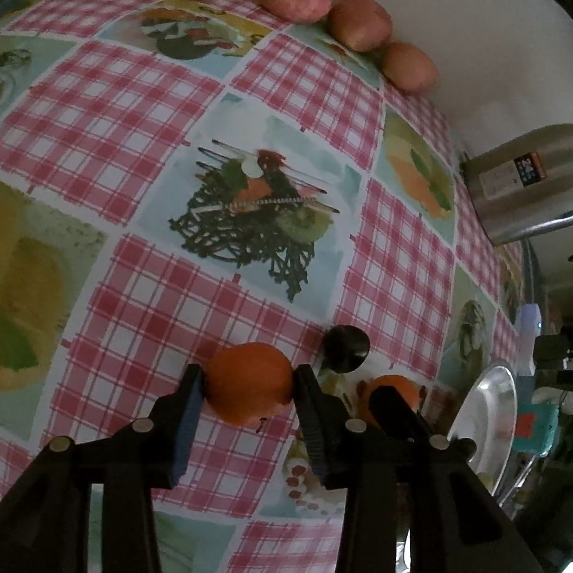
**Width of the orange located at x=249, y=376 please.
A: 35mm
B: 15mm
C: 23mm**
A: 35mm

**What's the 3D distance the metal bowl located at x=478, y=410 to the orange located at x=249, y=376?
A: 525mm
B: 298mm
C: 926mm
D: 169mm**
B: 298mm

